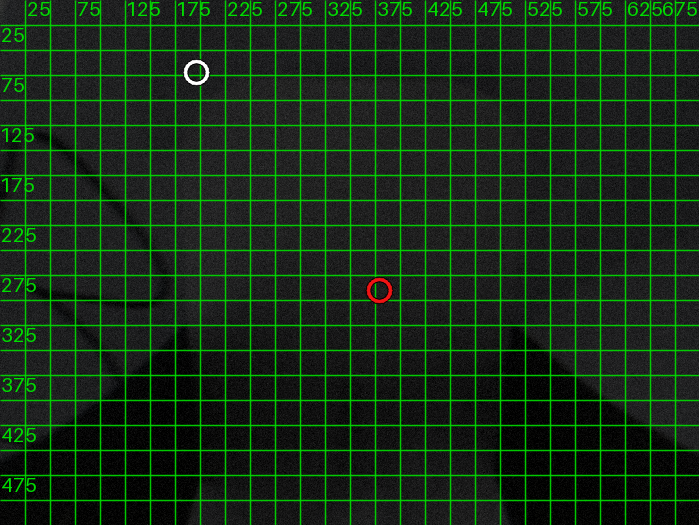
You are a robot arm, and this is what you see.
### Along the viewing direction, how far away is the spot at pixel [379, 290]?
9.8 centimetres

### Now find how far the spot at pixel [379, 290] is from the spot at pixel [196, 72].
5.7 centimetres

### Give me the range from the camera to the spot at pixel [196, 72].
10.8 centimetres

